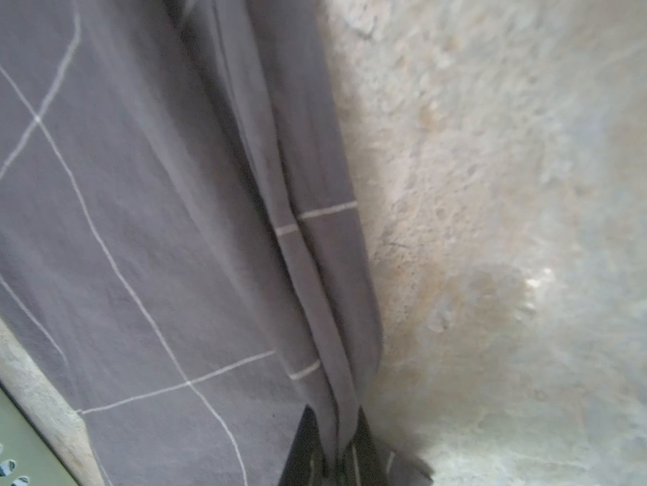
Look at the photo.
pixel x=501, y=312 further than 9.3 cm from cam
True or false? false
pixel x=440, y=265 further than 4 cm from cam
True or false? true
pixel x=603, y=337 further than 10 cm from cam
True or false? false
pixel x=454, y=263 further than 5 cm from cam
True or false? true
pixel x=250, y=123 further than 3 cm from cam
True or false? true
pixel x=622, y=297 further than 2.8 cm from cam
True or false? true
